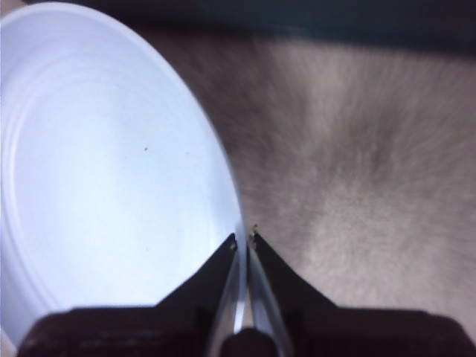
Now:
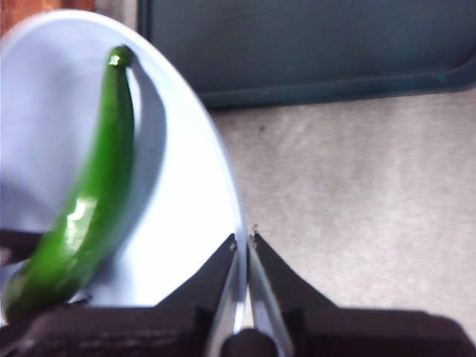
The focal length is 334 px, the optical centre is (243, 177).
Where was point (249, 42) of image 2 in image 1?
out of view
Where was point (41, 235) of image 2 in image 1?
out of view
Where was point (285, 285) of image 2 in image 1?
on the gripper
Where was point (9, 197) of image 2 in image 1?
out of view
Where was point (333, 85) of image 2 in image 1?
[308, 19]
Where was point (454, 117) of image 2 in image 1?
[460, 97]
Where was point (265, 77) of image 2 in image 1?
out of view
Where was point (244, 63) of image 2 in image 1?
out of view
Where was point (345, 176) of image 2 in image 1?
[302, 154]
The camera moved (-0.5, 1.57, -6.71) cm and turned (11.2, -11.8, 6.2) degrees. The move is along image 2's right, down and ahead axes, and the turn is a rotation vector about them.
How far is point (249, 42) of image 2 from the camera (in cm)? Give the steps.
In image 1: out of view, so can't triangulate
Estimated depth: about 24.9 cm
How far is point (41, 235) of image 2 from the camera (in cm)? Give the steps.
In image 1: out of view, so can't triangulate
Estimated depth: about 18.3 cm
